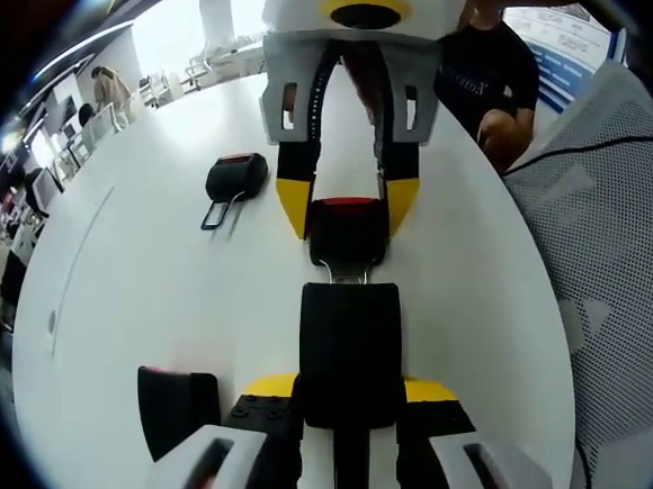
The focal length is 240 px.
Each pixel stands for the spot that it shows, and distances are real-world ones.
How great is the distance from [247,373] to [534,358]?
0.611ft

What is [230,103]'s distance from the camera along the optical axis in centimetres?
35.0

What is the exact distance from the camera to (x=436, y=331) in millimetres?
122

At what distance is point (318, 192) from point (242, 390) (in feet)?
0.501

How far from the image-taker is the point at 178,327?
0.132 m

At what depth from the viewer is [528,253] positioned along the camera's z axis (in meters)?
0.146

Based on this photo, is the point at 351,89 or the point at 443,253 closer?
the point at 443,253

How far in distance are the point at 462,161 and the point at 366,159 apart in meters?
0.105

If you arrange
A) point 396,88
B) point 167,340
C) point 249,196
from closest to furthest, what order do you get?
point 396,88, point 167,340, point 249,196

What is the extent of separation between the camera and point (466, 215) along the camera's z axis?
6.72 inches

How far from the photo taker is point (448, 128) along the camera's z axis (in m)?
0.255

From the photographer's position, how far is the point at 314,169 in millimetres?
135

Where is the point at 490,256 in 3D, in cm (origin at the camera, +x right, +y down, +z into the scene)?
(12.2, 0.7, 14.7)

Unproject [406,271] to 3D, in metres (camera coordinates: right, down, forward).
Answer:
(0.051, 0.017, 0.146)

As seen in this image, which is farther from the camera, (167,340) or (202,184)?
(202,184)

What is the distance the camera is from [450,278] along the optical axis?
0.461 feet

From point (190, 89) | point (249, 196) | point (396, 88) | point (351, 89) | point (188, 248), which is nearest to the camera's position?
point (396, 88)

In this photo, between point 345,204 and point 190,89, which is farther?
point 190,89

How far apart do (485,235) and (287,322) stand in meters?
0.160

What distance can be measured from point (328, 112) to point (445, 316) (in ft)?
0.904

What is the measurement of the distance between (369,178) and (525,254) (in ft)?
0.492

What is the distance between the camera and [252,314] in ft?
0.446

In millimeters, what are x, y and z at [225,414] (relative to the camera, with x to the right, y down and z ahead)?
(-59, 93, 100)
